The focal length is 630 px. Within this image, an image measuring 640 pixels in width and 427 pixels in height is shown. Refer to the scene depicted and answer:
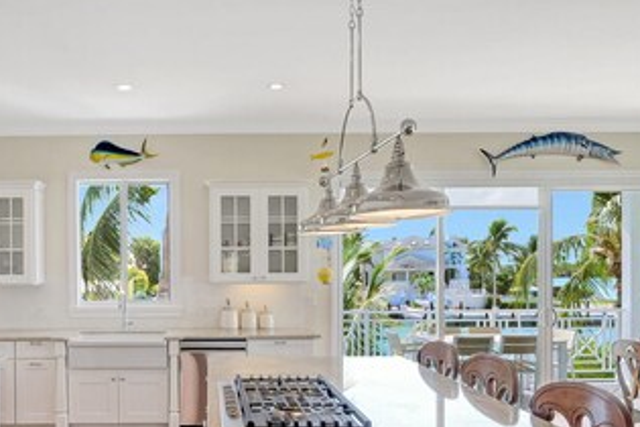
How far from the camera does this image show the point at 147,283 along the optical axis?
5.50m

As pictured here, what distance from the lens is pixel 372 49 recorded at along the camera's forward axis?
3919mm

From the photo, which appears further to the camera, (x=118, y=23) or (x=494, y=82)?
(x=494, y=82)

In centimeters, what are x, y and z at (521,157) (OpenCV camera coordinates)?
(172, -46, 604)

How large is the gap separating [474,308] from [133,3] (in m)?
4.21

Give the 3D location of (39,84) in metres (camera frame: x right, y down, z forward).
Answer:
(-1.93, -0.89, 4.15)

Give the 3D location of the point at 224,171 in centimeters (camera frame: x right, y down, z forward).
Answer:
(-88, -36, 564)

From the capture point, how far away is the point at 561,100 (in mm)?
5342

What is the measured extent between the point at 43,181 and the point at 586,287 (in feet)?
16.7

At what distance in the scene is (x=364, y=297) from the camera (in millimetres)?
6132

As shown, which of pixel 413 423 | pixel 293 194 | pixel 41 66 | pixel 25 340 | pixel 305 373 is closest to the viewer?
pixel 413 423

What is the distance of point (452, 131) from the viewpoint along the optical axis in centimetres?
598

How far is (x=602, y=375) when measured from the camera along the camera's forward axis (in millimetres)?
6594

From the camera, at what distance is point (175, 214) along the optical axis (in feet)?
18.1

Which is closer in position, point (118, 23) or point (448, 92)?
point (118, 23)

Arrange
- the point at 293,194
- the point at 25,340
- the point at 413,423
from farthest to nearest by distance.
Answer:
the point at 293,194, the point at 25,340, the point at 413,423

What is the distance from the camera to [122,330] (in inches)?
209

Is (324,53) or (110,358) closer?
(324,53)

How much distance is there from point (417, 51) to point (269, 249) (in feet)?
7.22

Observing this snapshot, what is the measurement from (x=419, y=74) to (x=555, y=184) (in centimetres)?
229

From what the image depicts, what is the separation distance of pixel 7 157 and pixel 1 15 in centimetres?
262

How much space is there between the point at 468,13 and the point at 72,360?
145 inches

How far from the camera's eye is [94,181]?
5451 millimetres
